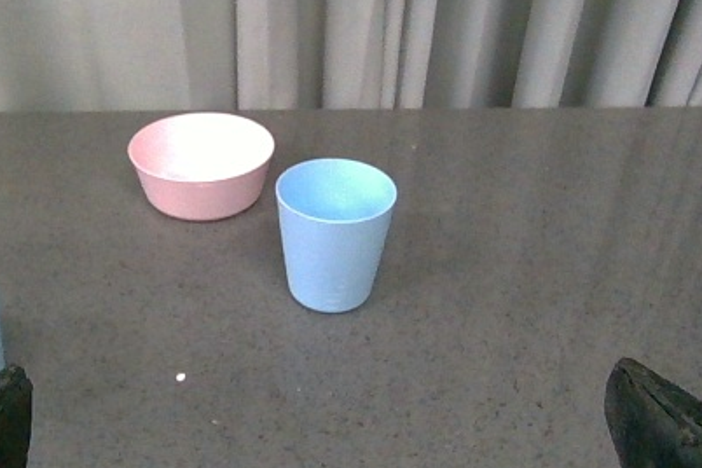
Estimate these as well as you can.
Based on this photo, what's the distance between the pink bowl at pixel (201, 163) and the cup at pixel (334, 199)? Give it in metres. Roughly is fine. 0.18
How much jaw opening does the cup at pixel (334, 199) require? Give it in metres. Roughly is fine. 0.07
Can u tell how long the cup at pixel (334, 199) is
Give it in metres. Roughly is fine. 0.10
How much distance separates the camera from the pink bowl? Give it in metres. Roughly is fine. 0.63
